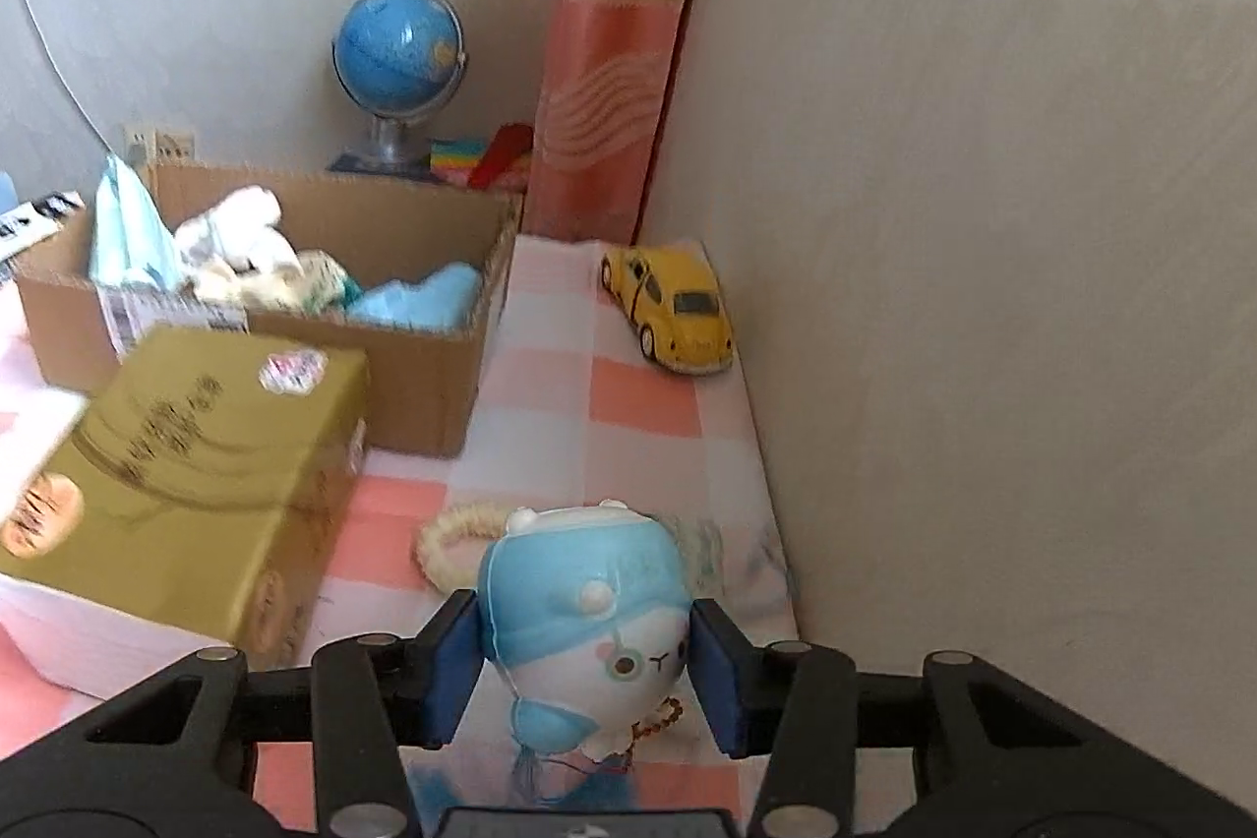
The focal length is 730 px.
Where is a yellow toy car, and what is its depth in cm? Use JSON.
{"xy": [670, 309], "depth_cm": 38.5}
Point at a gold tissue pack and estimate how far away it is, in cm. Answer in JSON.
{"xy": [198, 456], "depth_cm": 20.3}
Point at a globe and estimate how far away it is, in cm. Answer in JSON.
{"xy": [394, 41], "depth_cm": 92.7}
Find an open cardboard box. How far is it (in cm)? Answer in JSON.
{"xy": [416, 396], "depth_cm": 28.6}
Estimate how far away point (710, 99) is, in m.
0.581
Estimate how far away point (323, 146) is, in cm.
120.9
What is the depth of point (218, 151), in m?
1.200
